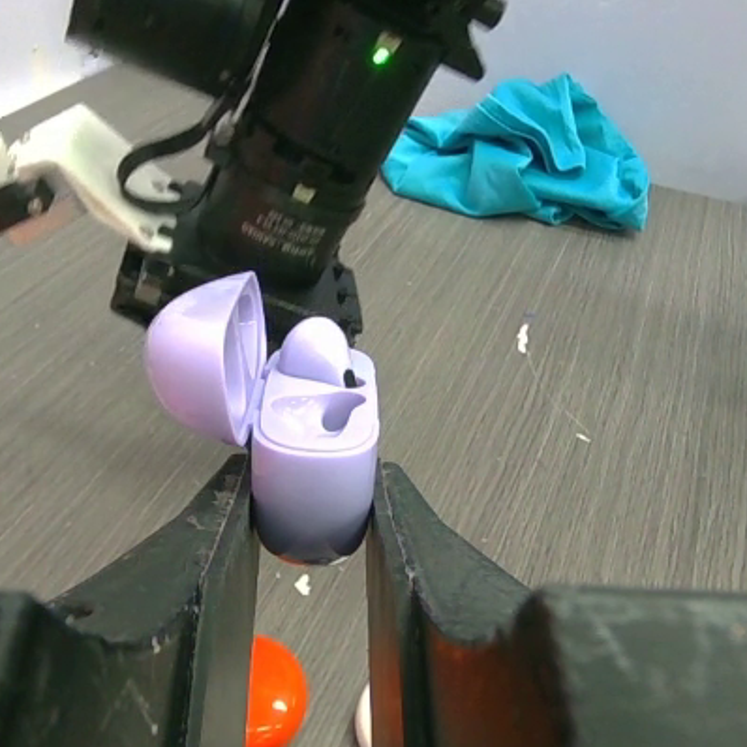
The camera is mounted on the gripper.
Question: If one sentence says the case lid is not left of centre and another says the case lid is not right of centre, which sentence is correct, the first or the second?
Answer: the second

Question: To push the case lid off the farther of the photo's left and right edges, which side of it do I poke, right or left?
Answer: left

